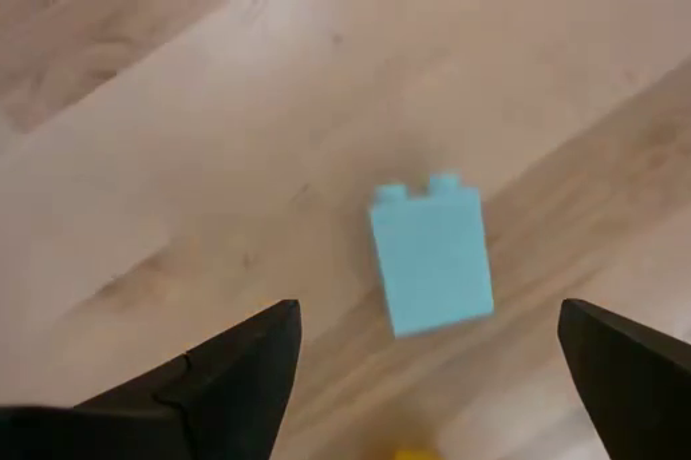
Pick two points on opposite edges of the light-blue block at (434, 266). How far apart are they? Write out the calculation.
Actual span ≈ 4.0 cm
Opposite edges: (422, 193), (444, 325)
Span in pixels = sqrt((444 - 422)^2 + (325 - 193)^2) = 134 px
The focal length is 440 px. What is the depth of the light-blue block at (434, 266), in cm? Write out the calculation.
Distance = focal length * actual span / span in pixels = 440 * 4.0 / 134 = 13.1 cm
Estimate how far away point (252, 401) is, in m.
0.078
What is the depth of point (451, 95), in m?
0.137
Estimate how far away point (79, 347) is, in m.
0.134
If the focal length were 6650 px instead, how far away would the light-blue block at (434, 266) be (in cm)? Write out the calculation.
Distance = focal length * actual span / span in pixels = 6650 * 4.0 / 134 = 198.5 cm
